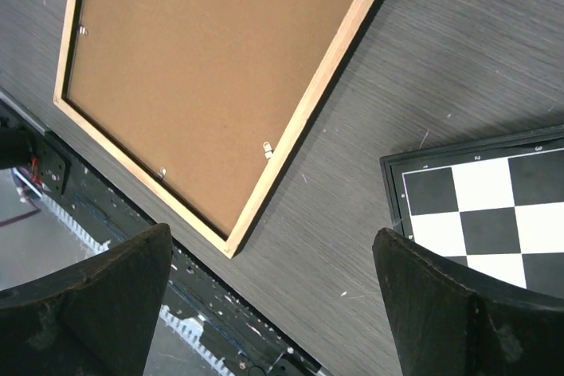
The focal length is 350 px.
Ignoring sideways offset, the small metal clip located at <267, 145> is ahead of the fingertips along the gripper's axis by 16.9 cm.
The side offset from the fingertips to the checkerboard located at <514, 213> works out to 17.0 cm to the right.
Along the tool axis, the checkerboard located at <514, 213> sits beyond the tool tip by 6.2 cm.
